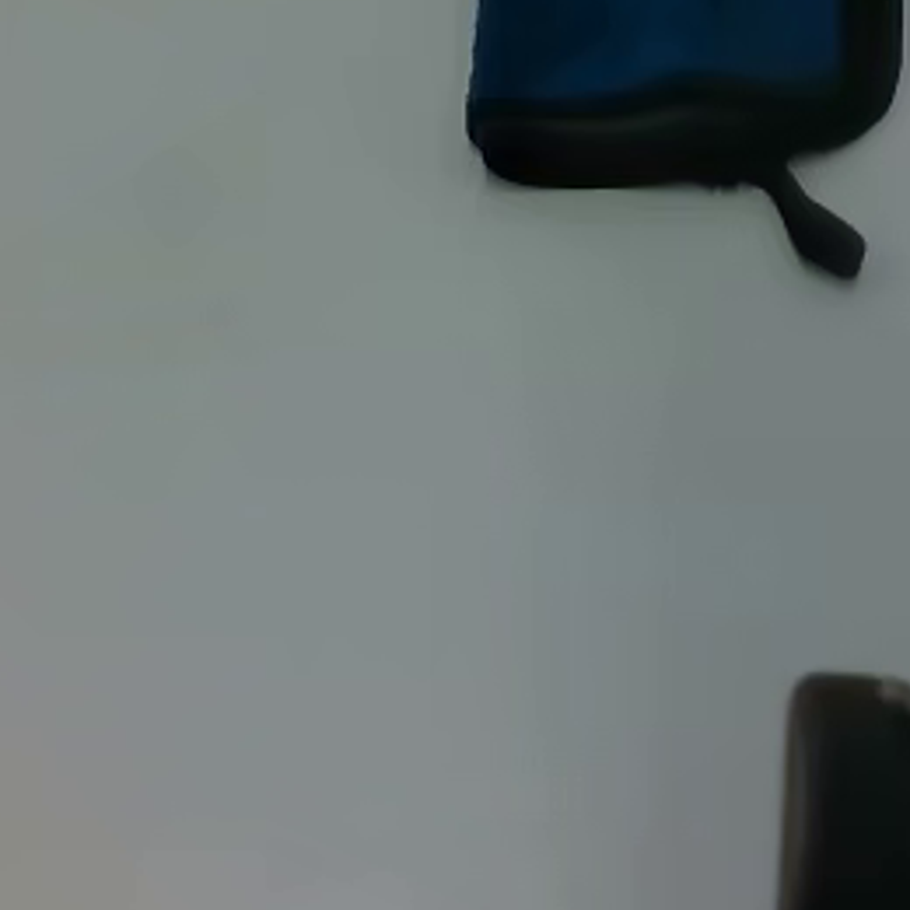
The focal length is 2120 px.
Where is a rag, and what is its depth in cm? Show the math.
Position in the image: (687, 1)
Edges: (473, 25), (902, 62)
Size in the image = √((902 − 473)² + (62 − 25)²) = 431 px
Actual size ≈ 11.4 cm
Depth = focal length × actual size ÷ size in the image = 2120 × 11.4 ÷ 431 = 56.1 cm
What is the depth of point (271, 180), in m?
0.568
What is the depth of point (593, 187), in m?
0.560
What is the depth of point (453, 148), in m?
0.571
